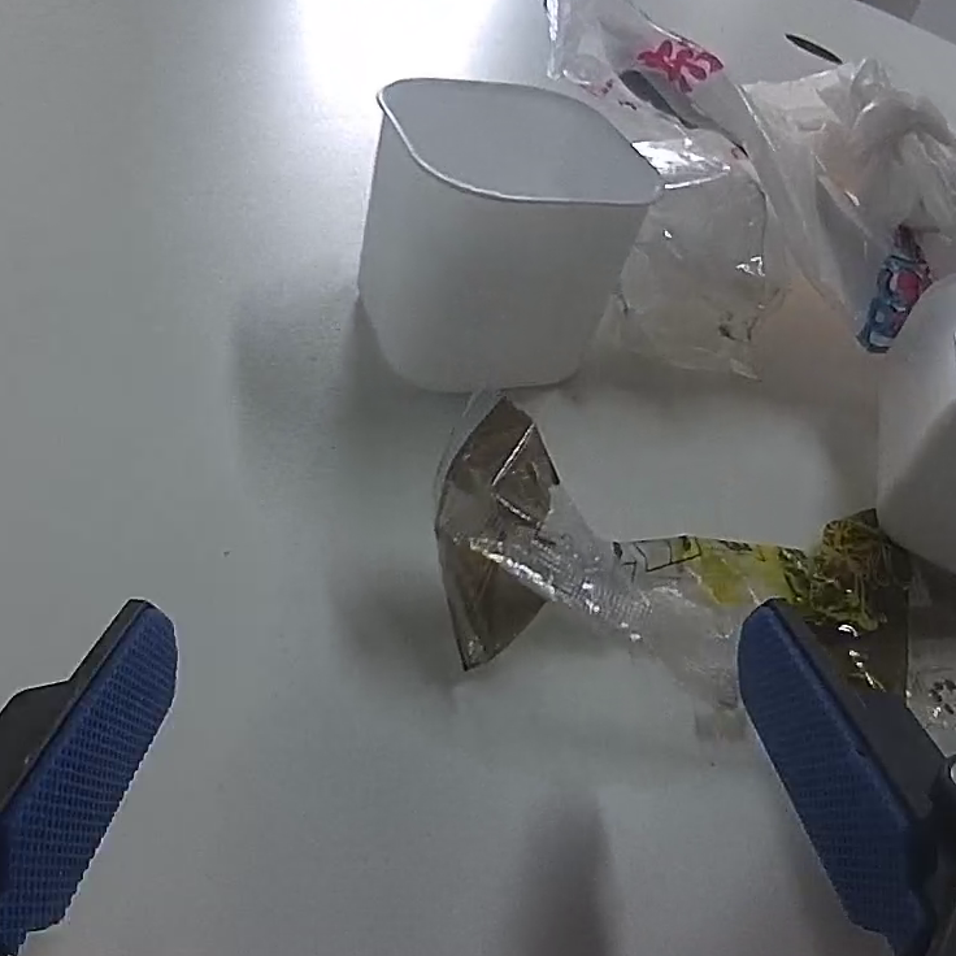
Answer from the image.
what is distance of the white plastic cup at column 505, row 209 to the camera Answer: roughly 16.3 centimeters
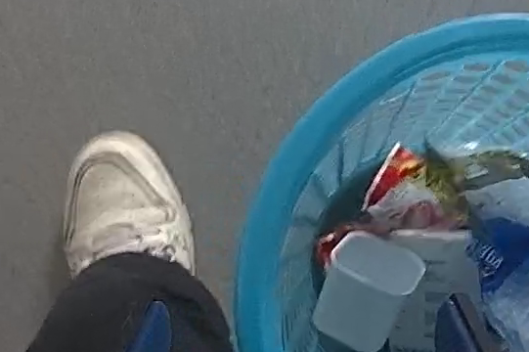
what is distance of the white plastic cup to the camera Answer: roughly 40.0 centimeters
